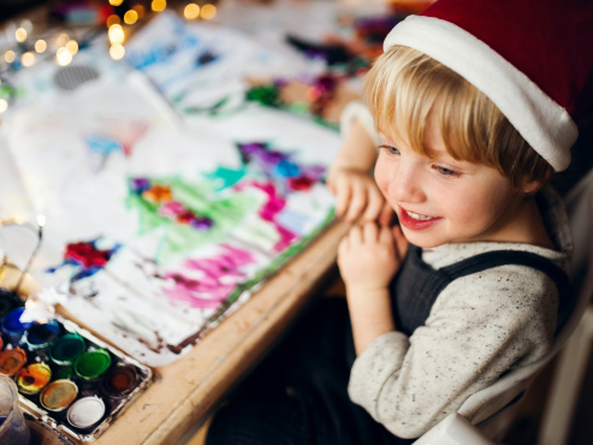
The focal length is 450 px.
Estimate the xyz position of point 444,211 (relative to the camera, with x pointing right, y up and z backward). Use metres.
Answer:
(0.17, 0.01, -0.51)

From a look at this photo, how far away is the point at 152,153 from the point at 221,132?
5.4 inches

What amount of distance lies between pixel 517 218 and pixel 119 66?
90cm

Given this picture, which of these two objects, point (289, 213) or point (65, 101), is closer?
point (289, 213)

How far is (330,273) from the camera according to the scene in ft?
2.23

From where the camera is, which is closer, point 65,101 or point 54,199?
point 54,199

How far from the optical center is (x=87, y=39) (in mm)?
1130

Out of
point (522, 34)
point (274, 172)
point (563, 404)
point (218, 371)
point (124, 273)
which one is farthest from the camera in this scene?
point (563, 404)

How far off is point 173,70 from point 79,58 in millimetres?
214

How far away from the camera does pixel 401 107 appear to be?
0.48 meters

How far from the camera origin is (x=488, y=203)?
50 centimetres

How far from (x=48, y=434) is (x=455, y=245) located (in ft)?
1.69

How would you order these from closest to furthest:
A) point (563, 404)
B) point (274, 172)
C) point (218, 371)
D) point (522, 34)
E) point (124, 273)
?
point (522, 34) < point (218, 371) < point (124, 273) < point (274, 172) < point (563, 404)

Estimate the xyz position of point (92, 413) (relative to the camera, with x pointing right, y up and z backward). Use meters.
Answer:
(-0.21, -0.20, -0.48)

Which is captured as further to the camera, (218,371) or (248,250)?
(248,250)

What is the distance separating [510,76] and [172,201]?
1.73 feet

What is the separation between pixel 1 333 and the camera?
0.54m

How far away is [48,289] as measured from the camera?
598 mm

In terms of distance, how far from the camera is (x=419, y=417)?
0.53 meters

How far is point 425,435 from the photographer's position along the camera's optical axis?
43 cm

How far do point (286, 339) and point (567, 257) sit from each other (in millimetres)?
471

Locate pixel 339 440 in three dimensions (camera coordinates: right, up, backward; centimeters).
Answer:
(6, -30, -63)

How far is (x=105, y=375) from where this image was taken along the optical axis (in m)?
0.51
